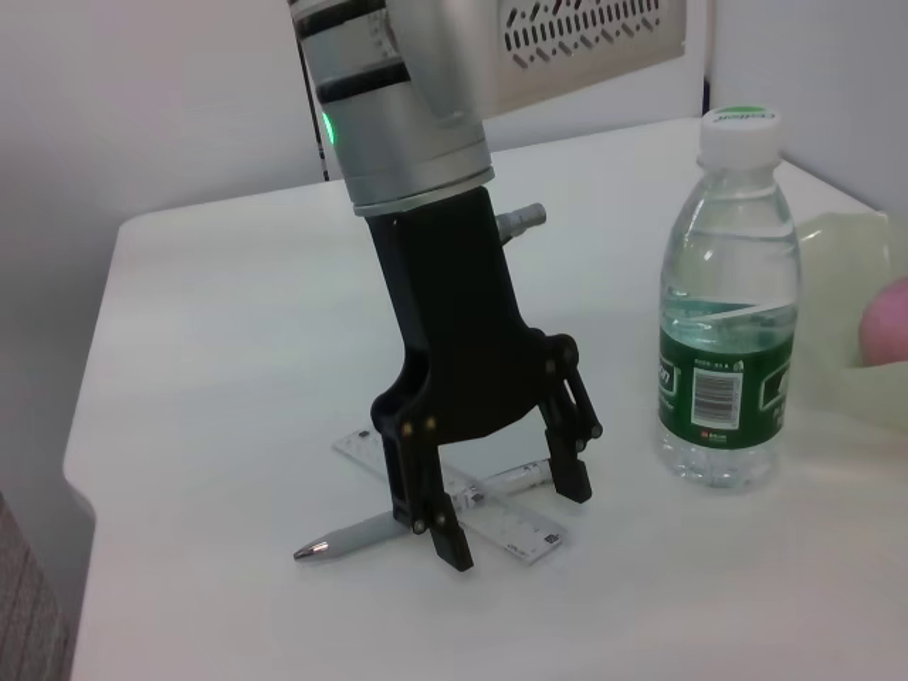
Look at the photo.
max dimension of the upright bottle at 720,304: 177 mm.
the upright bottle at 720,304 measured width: 58 mm.
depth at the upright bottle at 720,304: 369 mm.
